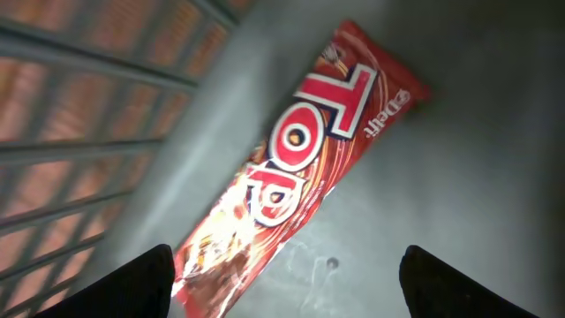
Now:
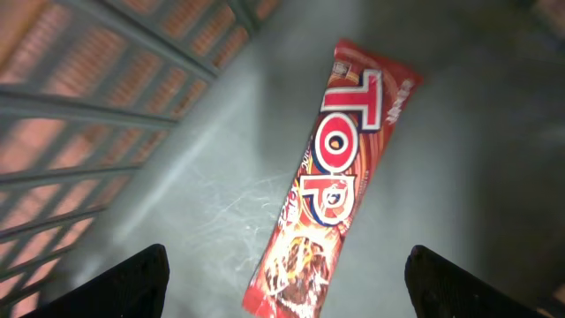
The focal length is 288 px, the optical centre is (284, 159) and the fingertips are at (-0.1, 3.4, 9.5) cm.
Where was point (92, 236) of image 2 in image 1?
[96, 264]
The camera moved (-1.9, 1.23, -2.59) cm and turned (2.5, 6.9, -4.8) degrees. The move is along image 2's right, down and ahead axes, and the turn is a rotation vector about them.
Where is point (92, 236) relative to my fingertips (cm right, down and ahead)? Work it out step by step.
Match in image 1: (96, 264)
Lens distortion: small
Without the rotation = (96, 264) rotated by (-2.5, -6.9, 4.8) degrees = (28, 270)
Shift in x = 28 − 92 = -64 px
Pixels from centre = 28 − 284 = -256 px
Depth = (focal length × move right − pixels from centre × move ahead) / shift = (288 × (-1.9) − (-256) × (-2.59)) / (-64) = (-547.2 − 663.04) / (-64) = -1210.24 / (-64) = 18.9 cm
Right of the camera ≈ -12.8 cm
Down from the camera ≈ 5.1 cm
From the fingertips = (right, down, depth) − fingertips = (-12.8, 5.1, 18.9) − (-0.1, 3.4, 9.5) = (-12.7, 1.7, 9.4) cm
Would closing now pinch that exact spot? no
